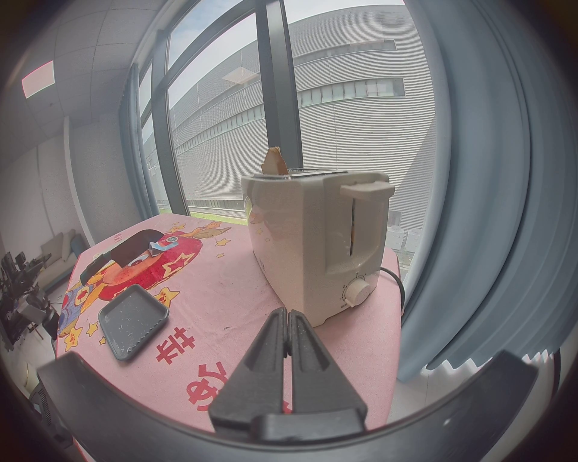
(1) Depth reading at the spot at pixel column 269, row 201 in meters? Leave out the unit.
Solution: 0.150
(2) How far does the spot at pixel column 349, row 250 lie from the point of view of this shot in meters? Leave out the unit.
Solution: 0.141
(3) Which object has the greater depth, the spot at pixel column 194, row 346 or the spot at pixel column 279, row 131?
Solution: spot at pixel column 279, row 131
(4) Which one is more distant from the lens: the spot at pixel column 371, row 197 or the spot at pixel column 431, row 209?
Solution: spot at pixel column 431, row 209
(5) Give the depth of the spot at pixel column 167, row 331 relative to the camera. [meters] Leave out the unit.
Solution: 0.157
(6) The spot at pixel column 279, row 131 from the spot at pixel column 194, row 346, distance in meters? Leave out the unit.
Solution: 0.689
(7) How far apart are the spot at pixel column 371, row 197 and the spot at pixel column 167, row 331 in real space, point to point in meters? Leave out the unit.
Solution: 0.281
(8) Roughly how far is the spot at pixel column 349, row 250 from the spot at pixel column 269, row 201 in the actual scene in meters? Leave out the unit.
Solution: 0.089
